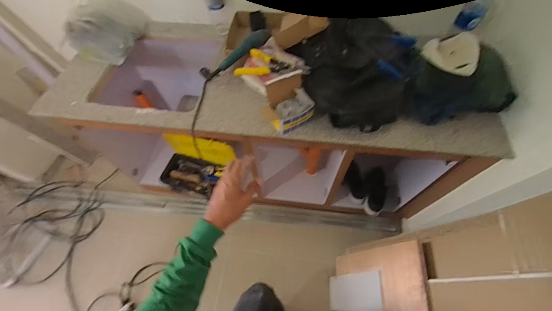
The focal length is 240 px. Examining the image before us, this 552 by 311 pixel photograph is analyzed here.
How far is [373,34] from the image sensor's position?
823mm

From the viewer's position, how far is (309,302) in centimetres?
134.7

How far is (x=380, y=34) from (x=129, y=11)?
99.5 centimetres

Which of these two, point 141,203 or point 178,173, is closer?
point 178,173

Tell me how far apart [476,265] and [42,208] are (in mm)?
2236

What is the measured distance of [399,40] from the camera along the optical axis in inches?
32.01

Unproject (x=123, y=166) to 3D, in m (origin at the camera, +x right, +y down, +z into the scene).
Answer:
(-1.110, 0.081, 1.784)

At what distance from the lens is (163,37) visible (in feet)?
3.71

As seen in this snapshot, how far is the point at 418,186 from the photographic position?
3.772ft

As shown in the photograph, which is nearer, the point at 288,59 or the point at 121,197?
the point at 288,59

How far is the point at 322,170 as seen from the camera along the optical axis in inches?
58.70

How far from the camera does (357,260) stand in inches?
47.40

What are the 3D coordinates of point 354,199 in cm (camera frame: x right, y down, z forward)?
(45.8, 26.0, 143.4)

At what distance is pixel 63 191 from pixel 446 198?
2191 millimetres

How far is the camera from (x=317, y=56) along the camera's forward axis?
2.772ft

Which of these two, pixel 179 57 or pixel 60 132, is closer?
pixel 179 57

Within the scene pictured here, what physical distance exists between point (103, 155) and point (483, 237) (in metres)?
2.10

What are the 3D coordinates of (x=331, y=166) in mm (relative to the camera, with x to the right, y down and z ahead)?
(330, 63, 1462)

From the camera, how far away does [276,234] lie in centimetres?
149.6

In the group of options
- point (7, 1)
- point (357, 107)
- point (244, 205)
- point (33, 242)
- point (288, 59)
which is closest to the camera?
point (244, 205)

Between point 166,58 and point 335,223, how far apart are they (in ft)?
4.47

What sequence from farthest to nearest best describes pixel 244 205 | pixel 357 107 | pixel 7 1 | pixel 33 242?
pixel 33 242
pixel 7 1
pixel 357 107
pixel 244 205

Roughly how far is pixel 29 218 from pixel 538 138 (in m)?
2.42
